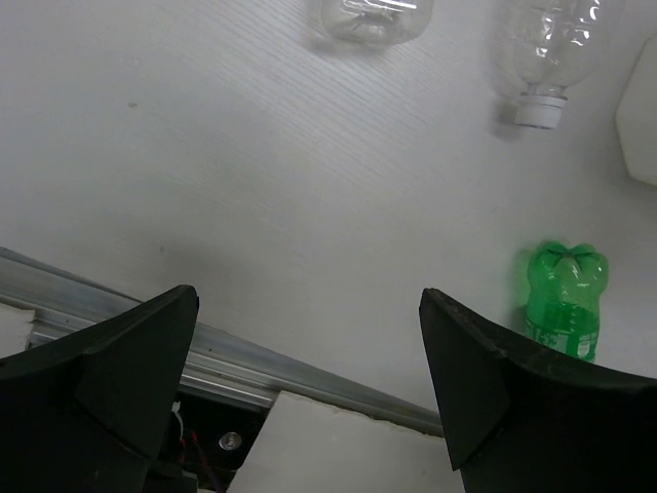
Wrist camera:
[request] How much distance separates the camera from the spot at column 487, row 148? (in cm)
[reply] 33.7 centimetres
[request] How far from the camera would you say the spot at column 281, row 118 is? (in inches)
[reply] 11.7 inches
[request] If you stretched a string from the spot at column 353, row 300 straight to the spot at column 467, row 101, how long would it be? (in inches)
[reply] 7.5 inches
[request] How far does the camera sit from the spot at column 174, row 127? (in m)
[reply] 0.284 metres
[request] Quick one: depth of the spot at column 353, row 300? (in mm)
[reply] 356 millimetres
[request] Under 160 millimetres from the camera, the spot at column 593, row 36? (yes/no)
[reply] no
